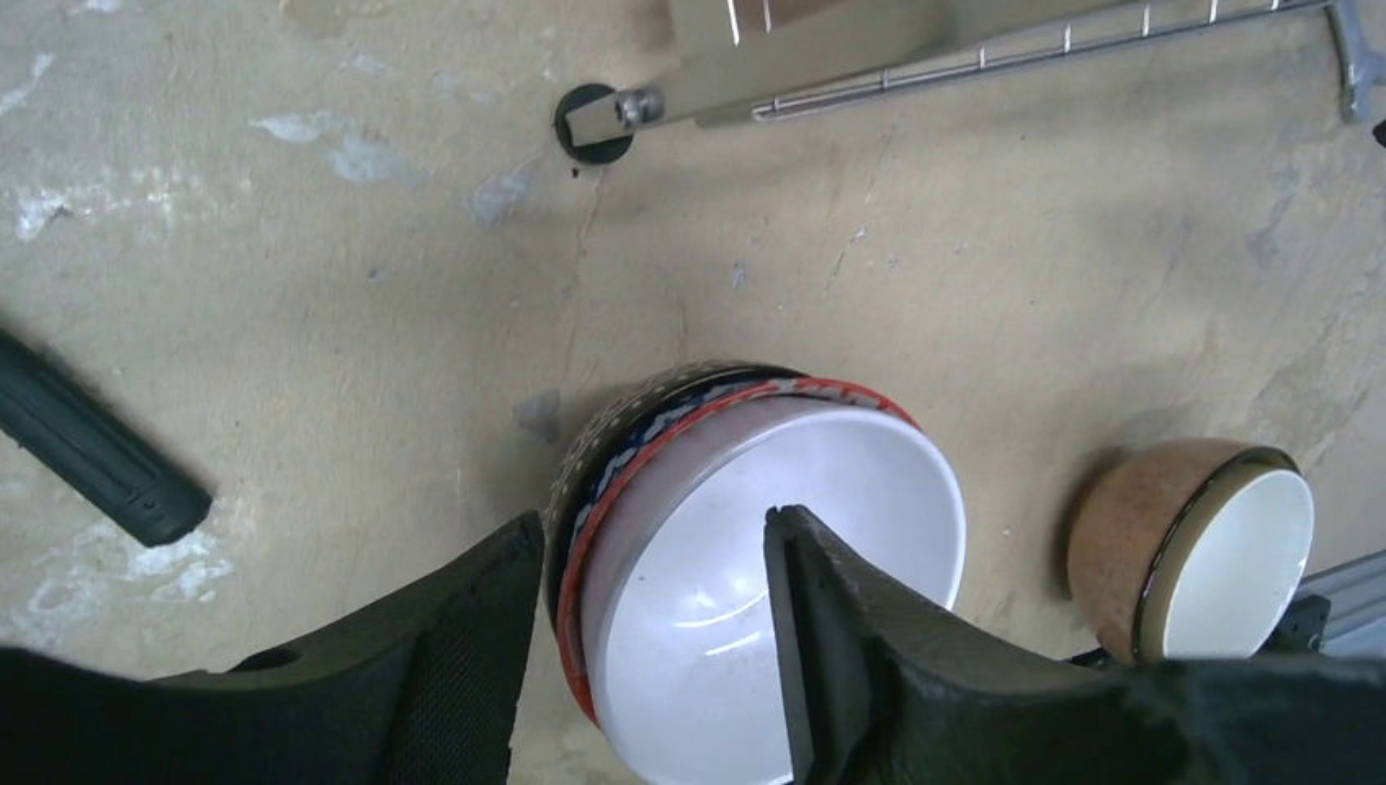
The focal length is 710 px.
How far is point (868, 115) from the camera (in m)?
0.258
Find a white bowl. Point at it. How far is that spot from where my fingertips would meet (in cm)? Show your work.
Where the fingertips would meet: at (666, 518), depth ≈ 14.8 cm
White bowl: at (839, 458), depth ≈ 18.6 cm
Ahead = object depth - fingertip depth = 18.6 - 14.8 = 3.8 cm
Right of the fingertips ≈ 4.4 cm
Down from the fingertips ≈ -0.9 cm
Straight-line distance = sqrt(ahead^2 + right^2 + down^2) = sqrt(3.8^2 + 4.4^2 + (-0.9)^2) = 5.9 cm
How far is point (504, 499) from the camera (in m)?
0.235
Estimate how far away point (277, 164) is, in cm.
18.3
